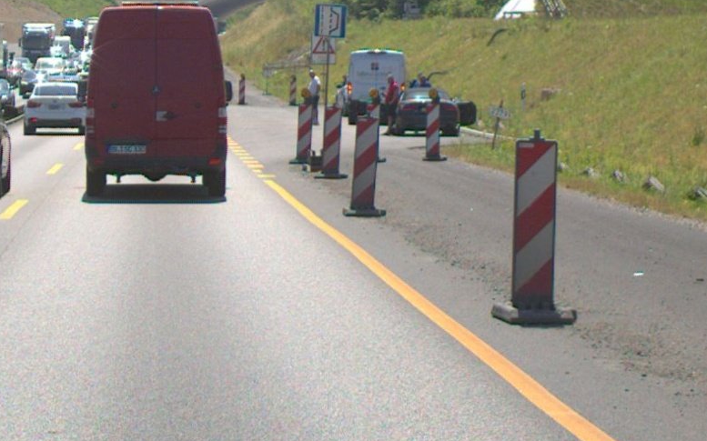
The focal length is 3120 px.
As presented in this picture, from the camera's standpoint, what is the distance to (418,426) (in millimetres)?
14393

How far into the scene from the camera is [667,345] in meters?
19.2

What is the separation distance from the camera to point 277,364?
1755 cm

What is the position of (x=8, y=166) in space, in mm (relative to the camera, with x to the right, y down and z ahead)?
(-4498, -696, 40579)

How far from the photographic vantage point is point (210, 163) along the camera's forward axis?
41.7 metres

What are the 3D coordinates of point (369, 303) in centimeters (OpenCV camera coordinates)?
(12, 59, 2258)

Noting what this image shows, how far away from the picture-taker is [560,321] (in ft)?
67.6

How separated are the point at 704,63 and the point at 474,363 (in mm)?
59073

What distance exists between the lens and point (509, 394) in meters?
16.0

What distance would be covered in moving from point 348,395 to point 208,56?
2612 centimetres

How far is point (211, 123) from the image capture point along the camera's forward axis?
41688mm

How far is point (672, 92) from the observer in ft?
239

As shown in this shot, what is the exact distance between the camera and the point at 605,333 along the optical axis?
19988 mm

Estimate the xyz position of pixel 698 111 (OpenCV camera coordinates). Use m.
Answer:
(7.22, -2.28, 65.91)

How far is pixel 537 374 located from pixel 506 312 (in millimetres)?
4972
